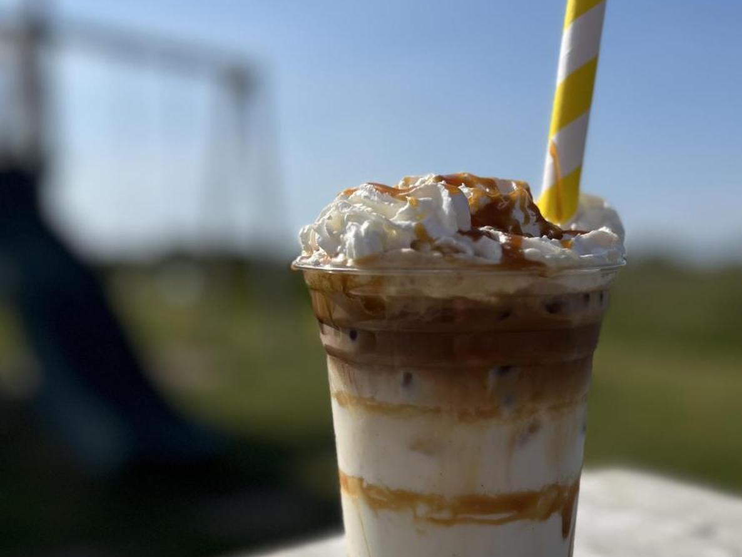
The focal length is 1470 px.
camera-to-whipped cream topping distance ... 40.5 centimetres
the iced coffee drink camera range ... 41.4 centimetres
lens-to-yellow and white striped straw located at (580, 40) distance ... 43.4 centimetres
depth to the spot at pixel (417, 527) ... 42.4 centimetres
the spot at pixel (420, 397) depth value ... 41.5 centimetres
the spot at pixel (448, 357) z distance from camera ... 41.0 centimetres
the iced coffee drink located at (458, 411) ↔ the whipped cream topping located at (455, 226) distance ... 5.2 centimetres
